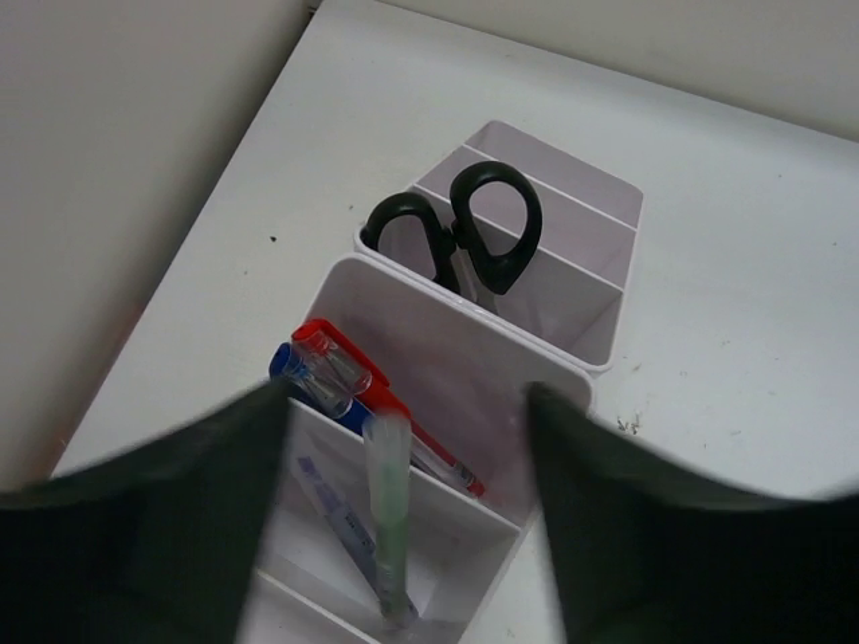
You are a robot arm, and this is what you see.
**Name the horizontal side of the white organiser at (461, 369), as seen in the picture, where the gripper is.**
left

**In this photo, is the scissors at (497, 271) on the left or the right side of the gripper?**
right

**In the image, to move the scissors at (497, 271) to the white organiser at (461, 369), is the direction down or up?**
down

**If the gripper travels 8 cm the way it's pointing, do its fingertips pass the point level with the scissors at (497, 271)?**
Yes.

